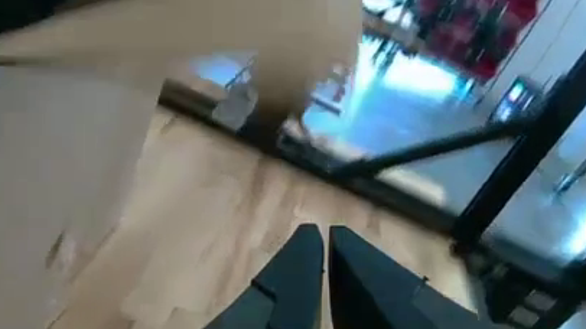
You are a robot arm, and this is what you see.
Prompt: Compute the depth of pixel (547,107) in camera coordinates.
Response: about 62.6 centimetres

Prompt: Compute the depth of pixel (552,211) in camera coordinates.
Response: about 315.8 centimetres

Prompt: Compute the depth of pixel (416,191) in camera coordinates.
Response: about 78.3 centimetres

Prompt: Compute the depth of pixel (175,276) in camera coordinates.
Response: about 46.9 centimetres

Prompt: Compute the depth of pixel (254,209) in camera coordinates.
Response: about 61.3 centimetres

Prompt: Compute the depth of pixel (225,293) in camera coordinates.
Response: about 47.6 centimetres

